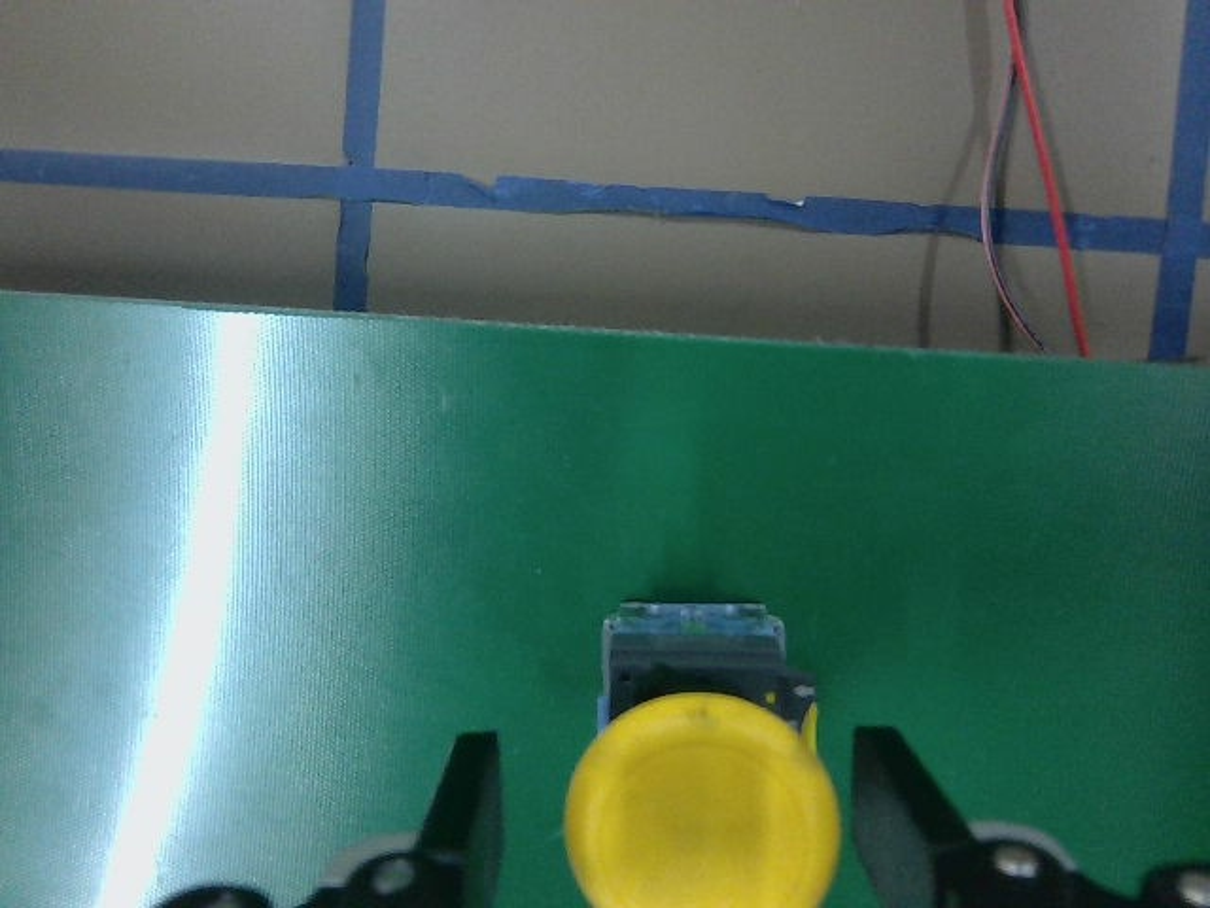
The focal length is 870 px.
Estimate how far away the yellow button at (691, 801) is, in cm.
14.6
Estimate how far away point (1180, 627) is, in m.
0.182
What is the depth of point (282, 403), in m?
0.192
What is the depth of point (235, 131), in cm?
25.8
